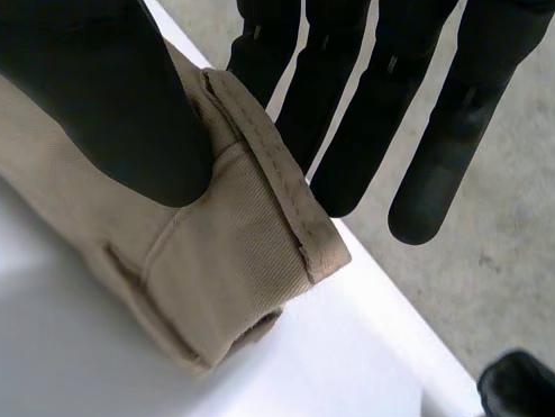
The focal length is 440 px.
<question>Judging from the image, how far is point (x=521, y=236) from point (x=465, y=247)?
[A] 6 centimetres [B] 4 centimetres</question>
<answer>A</answer>
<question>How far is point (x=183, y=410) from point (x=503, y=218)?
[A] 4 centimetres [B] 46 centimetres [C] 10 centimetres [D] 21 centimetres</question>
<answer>B</answer>
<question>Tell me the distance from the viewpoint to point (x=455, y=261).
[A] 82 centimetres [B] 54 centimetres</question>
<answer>B</answer>
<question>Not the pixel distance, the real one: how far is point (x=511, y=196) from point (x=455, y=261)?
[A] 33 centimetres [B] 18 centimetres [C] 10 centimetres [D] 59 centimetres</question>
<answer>C</answer>
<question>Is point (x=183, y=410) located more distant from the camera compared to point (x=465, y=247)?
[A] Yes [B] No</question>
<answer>B</answer>
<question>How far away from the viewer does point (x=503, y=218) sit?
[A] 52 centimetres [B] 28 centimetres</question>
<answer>A</answer>
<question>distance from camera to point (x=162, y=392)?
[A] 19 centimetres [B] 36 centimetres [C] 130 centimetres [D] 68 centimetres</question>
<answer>A</answer>
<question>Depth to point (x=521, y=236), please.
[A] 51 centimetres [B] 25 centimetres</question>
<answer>A</answer>
